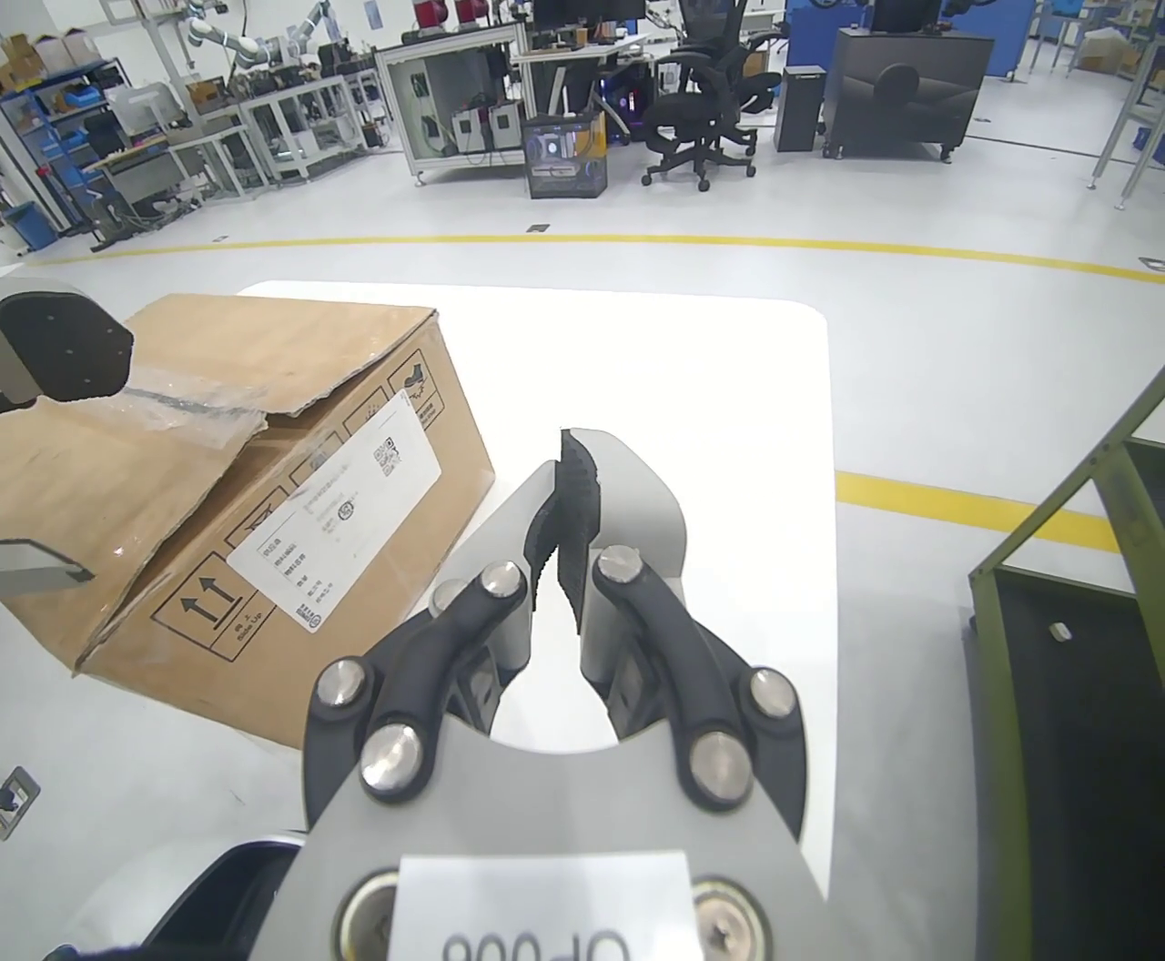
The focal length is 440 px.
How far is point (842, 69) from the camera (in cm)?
251.6
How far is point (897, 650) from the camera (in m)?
0.809
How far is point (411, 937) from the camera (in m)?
0.045
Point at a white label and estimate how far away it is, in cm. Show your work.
Location: (339, 518)
Endpoints: (268, 598), (422, 429)
Size in the image = √((422 - 268)² + (598 - 429)²) = 229 px
Actual size ≈ 12.7 cm
Distance = focal length × actual size / size in the image = 440 × 12.7 / 229 = 24.4 cm
